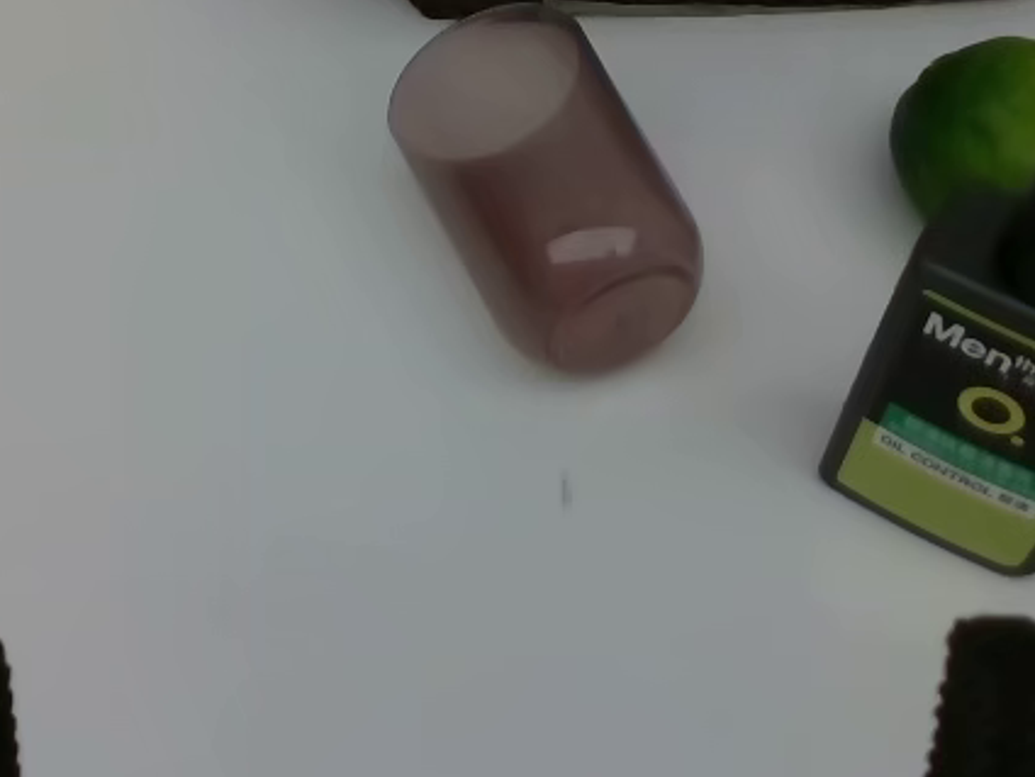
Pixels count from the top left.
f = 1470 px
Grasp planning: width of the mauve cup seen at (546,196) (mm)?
roughly 61 millimetres

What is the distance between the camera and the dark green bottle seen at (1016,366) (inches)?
The depth is 13.3 inches.

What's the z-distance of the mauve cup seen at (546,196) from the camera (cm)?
Looks like 40.8 centimetres.

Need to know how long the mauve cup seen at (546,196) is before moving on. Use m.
I'd put the mauve cup seen at (546,196) at 0.113 metres.

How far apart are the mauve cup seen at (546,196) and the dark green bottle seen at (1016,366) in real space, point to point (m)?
roughly 0.131 metres

